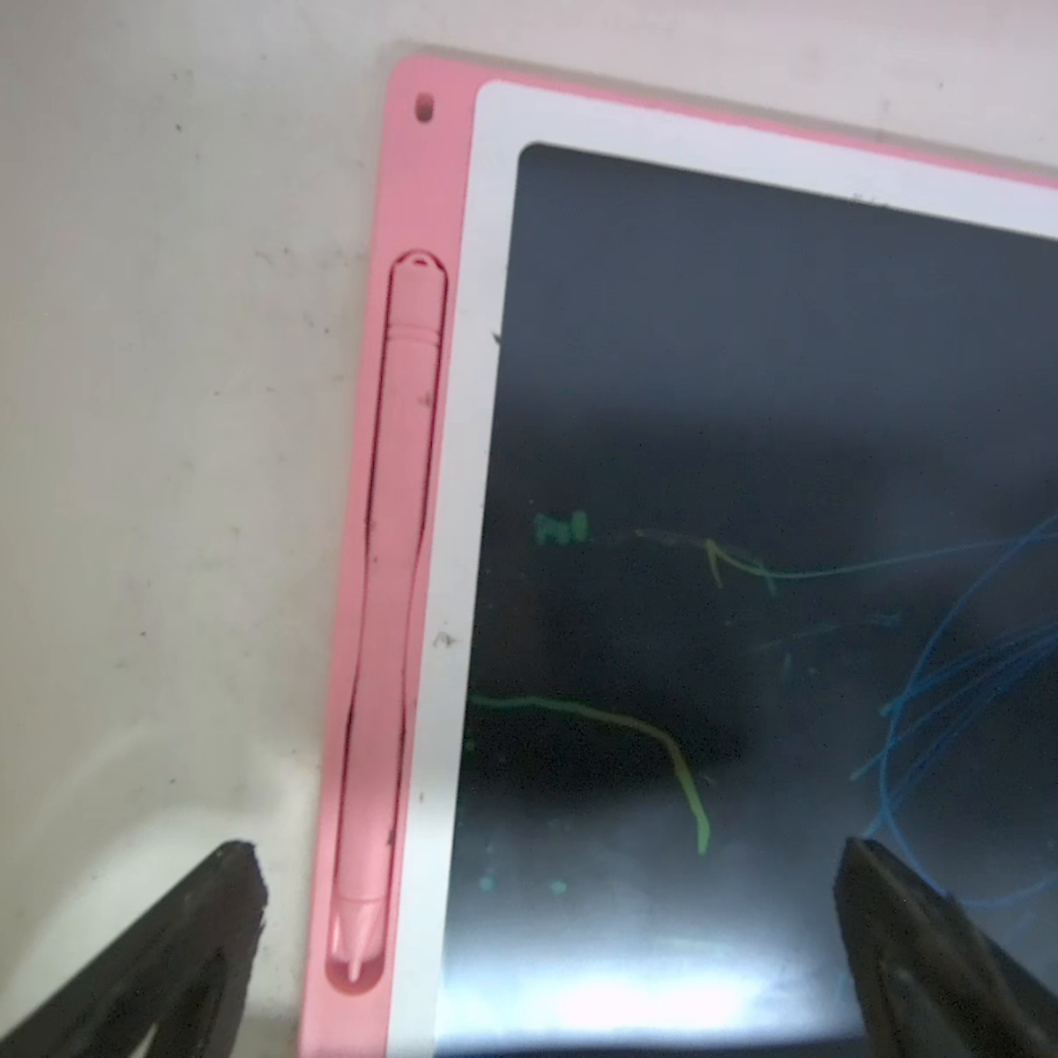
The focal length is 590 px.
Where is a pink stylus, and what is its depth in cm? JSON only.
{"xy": [385, 685], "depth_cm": 10.6}
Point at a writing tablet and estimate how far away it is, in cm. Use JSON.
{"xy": [890, 523], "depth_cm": 10.9}
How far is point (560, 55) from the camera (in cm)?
10.2
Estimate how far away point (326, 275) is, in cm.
10.4
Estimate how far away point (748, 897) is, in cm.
11.3
